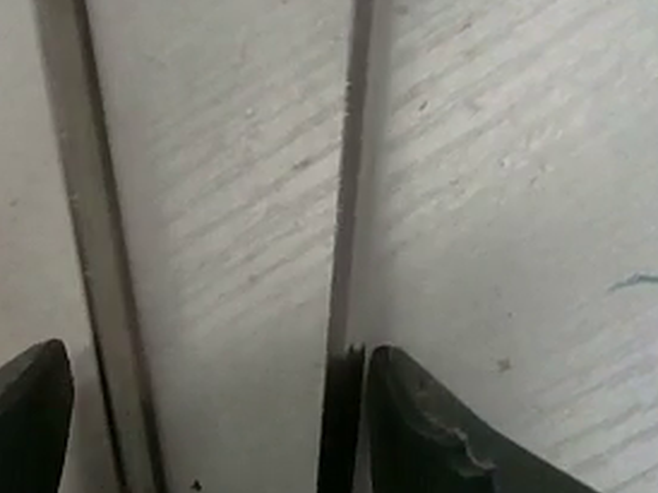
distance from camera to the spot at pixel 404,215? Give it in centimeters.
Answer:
approximately 15 cm
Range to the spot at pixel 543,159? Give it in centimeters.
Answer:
approximately 15 cm
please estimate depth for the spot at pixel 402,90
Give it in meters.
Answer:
approximately 0.15 m
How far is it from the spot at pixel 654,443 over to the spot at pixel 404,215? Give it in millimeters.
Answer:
approximately 52 mm
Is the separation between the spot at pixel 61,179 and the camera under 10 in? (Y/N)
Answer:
Y
